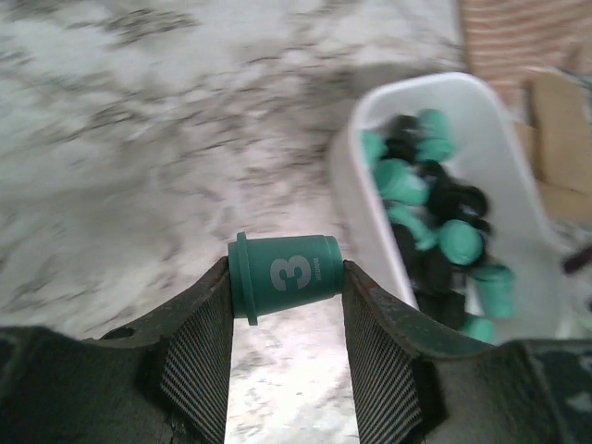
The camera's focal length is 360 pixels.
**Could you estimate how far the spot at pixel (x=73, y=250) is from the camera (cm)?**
23.3 cm or so.

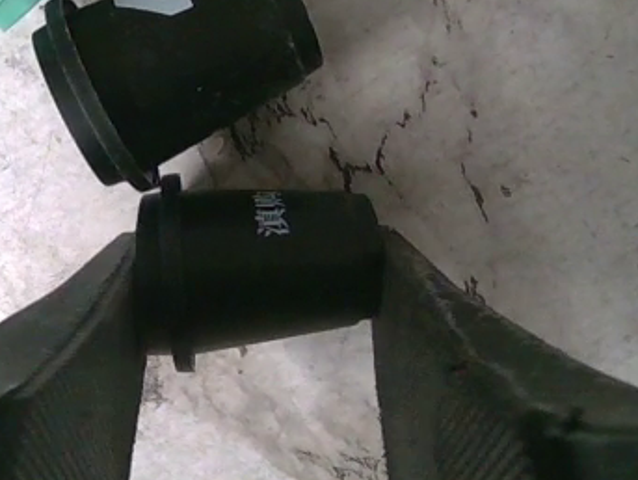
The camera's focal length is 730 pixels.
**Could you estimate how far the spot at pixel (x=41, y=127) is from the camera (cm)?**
14.4 cm or so.

